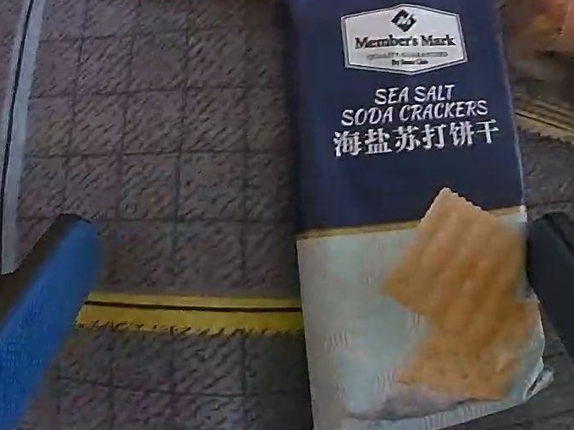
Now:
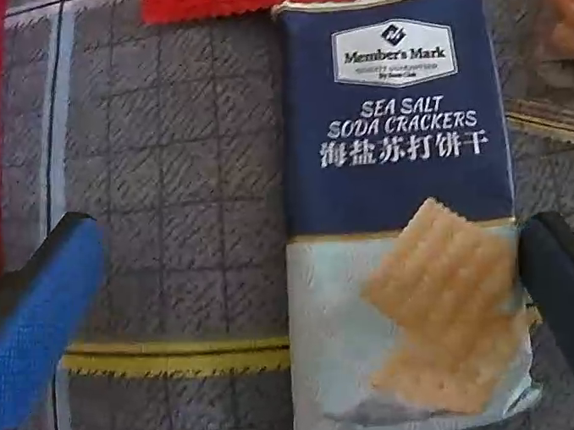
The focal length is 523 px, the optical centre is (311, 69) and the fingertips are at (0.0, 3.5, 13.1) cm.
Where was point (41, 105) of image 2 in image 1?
[12, 40]
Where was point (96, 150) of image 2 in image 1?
[64, 92]
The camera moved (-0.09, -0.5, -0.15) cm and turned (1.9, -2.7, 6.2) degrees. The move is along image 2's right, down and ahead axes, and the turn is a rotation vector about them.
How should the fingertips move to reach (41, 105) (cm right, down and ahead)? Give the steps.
Match in image 1: (12, 40)
Lens distortion: too large to triangulate
Depth ≈ 14.6 cm
Right of the camera ≈ -8.4 cm
Down from the camera ≈ 1.1 cm
From the fingertips = (right, down, depth) - fingertips = (-8.4, 1.1, 14.6) - (0.0, 3.5, 13.1) = (-8.4, -2.4, 1.5) cm
Between the fingers? no
